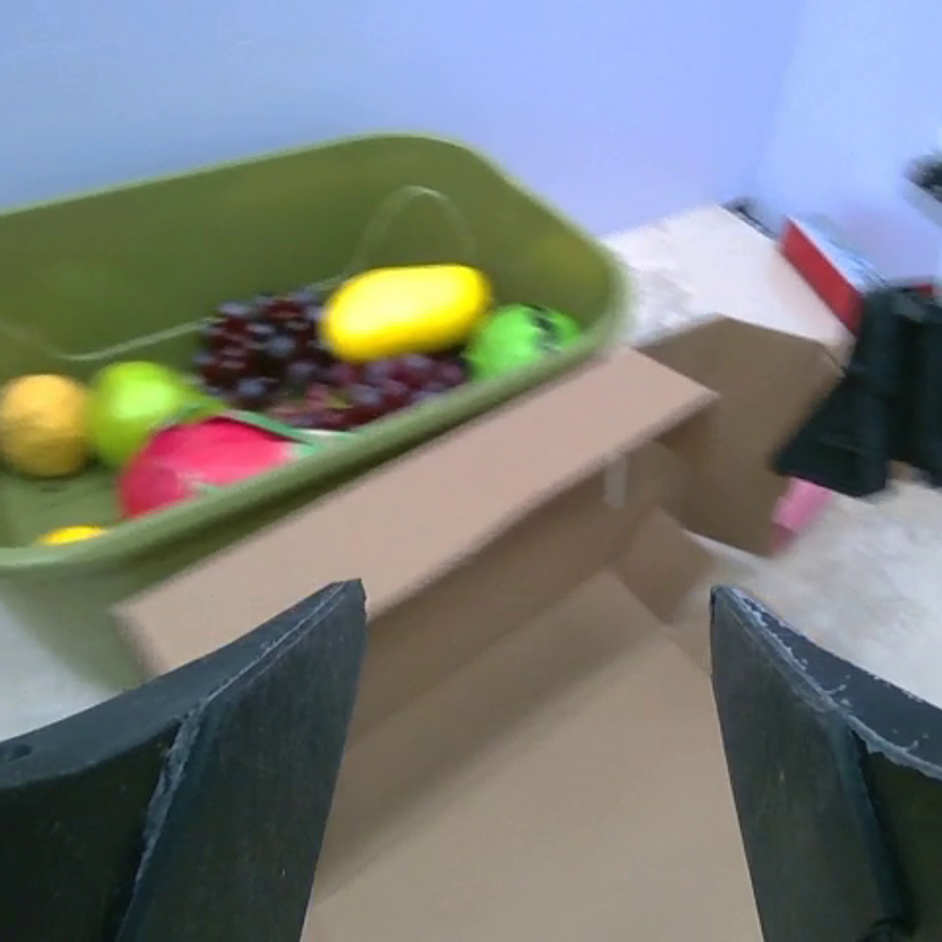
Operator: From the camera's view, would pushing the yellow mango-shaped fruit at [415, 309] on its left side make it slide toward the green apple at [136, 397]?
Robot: No
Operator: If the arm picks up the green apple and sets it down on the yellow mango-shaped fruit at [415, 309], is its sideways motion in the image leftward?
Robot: No
